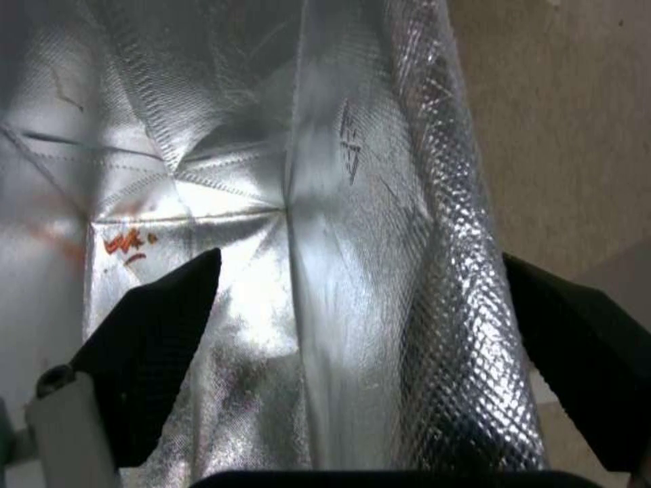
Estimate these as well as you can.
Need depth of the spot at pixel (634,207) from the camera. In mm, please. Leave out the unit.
403

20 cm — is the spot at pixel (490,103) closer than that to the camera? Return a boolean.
false

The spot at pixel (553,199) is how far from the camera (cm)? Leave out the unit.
38.8

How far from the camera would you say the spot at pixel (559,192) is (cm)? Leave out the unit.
39.2

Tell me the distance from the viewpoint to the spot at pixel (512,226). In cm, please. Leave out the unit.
37.1

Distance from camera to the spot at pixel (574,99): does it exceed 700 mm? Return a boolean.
false

